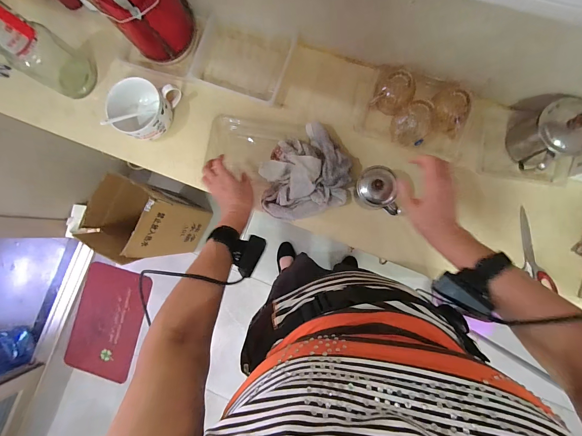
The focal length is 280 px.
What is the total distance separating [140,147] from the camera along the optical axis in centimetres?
67.6

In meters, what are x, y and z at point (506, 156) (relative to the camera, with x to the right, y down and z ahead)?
(0.466, -0.134, 0.605)

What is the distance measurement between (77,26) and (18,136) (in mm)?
993

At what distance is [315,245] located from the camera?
4.526 ft

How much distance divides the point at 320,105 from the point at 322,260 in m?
0.88

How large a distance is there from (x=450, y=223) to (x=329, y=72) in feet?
1.44

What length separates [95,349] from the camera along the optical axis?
1.46 meters

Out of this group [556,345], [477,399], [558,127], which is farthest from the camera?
[558,127]

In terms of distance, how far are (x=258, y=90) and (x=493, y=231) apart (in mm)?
603

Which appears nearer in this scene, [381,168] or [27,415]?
[381,168]

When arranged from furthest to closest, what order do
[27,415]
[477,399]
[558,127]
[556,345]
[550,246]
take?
1. [27,415]
2. [550,246]
3. [558,127]
4. [556,345]
5. [477,399]

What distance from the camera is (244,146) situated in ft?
2.18

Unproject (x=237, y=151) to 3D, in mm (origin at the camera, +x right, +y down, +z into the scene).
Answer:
(-129, -160, 669)

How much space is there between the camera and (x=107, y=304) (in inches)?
59.48

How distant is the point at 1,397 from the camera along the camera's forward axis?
4.271ft

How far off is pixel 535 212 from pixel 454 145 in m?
0.21

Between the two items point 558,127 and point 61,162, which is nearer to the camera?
point 558,127

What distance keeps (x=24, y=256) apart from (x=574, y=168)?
230.0cm

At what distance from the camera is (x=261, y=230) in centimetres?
136.5

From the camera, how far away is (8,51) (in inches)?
21.97

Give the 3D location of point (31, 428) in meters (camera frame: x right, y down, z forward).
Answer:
(-1.348, 1.092, 1.453)

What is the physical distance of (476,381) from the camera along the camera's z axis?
211 millimetres

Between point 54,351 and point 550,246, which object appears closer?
point 550,246
